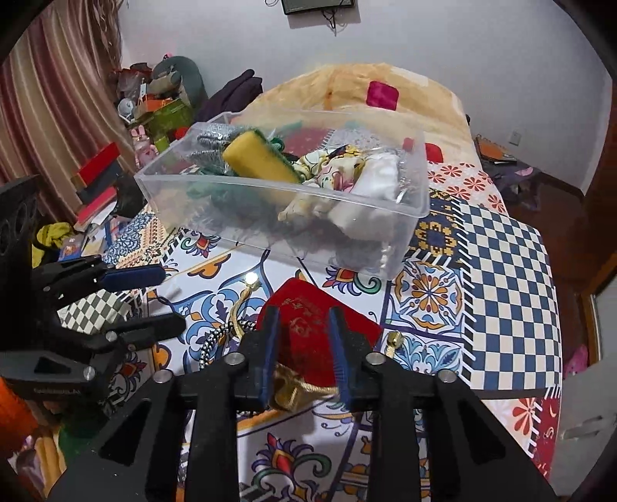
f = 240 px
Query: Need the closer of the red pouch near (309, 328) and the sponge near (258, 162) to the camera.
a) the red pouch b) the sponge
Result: a) the red pouch
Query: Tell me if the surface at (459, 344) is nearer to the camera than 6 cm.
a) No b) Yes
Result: a) No
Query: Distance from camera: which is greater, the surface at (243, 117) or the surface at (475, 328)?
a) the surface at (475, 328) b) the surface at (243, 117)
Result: b) the surface at (243, 117)
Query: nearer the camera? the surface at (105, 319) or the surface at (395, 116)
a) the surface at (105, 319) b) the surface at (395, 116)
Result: a) the surface at (105, 319)
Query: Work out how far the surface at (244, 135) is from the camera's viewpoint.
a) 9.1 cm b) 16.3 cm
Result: b) 16.3 cm
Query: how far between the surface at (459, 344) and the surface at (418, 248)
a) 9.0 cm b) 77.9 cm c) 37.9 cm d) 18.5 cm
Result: a) 9.0 cm
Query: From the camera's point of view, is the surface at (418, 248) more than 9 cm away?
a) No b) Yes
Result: b) Yes
